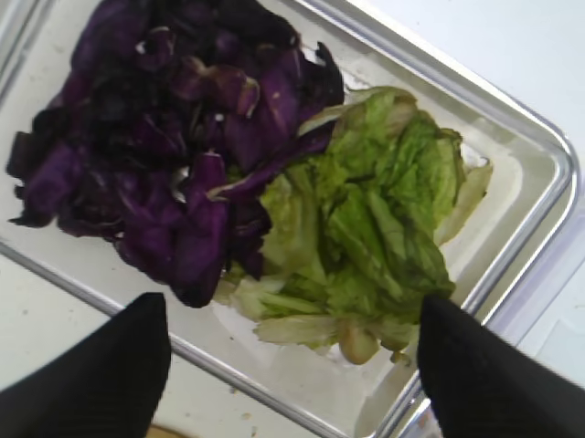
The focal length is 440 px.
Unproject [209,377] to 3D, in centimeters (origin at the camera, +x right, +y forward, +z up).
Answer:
(-4.3, 22.4, -8.6)

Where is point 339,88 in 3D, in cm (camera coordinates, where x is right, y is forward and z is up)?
(1.9, 18.9, 5.0)

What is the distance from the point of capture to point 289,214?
0.589 feet

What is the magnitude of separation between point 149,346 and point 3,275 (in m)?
0.159

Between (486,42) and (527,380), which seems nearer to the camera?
(527,380)

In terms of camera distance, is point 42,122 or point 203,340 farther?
point 203,340

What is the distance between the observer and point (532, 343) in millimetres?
219

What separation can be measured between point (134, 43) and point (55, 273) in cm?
11.8

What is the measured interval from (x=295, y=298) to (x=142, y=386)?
105mm

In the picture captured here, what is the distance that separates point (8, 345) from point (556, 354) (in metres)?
0.270

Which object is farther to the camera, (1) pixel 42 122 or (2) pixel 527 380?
(1) pixel 42 122

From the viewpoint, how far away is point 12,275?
0.722 feet

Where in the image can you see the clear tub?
(538, 182)

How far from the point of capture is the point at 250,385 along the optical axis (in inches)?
8.82

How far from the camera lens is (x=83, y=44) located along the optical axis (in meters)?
0.179

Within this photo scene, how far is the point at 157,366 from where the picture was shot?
110mm

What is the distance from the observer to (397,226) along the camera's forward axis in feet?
0.565

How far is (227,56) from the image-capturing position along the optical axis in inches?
7.11
